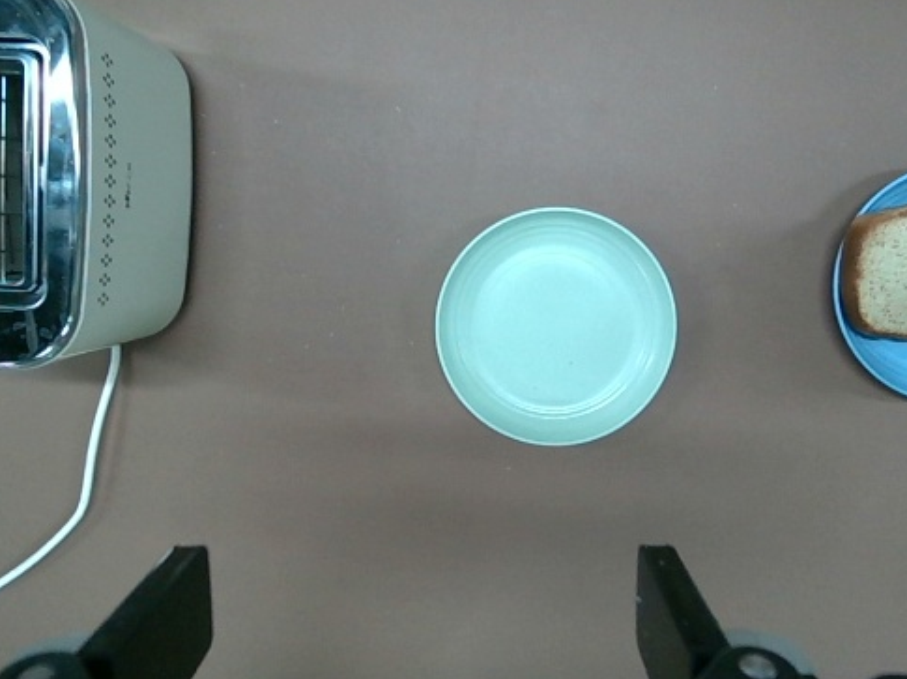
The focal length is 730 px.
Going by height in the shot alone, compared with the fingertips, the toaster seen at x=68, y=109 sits higher.
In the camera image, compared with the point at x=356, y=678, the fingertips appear higher.
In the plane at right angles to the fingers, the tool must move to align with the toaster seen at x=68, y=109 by 240 mm to the left and 147 mm up.
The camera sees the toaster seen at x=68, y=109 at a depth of 444 mm.
